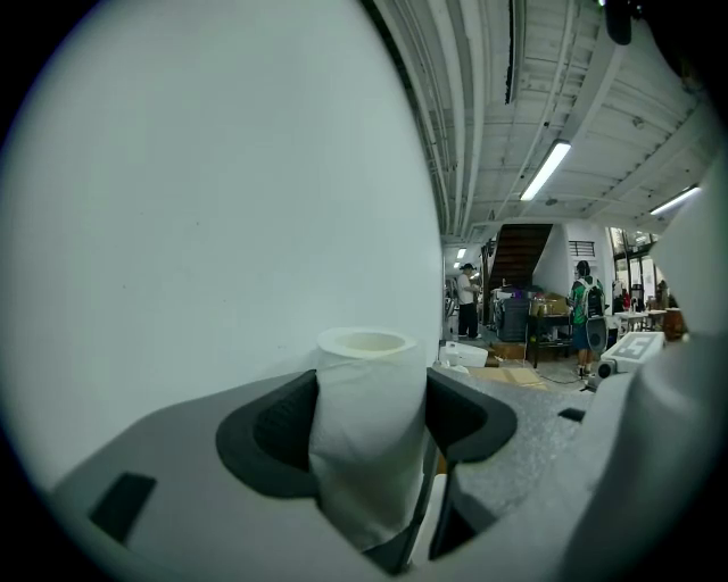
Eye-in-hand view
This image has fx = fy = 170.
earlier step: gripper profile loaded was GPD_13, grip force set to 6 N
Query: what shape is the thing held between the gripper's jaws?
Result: a hollow cylinder
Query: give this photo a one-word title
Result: workshop
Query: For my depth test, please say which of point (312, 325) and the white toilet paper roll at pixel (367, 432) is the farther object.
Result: Point (312, 325).
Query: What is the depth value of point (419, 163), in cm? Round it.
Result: 87 centimetres.
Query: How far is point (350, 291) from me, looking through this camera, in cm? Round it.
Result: 18 centimetres.
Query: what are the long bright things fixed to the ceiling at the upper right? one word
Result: lights
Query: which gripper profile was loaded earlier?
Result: the gripper profile loaded was GPD_13.
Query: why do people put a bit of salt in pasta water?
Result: it seasons the pasta while it cooks so it tastes better.
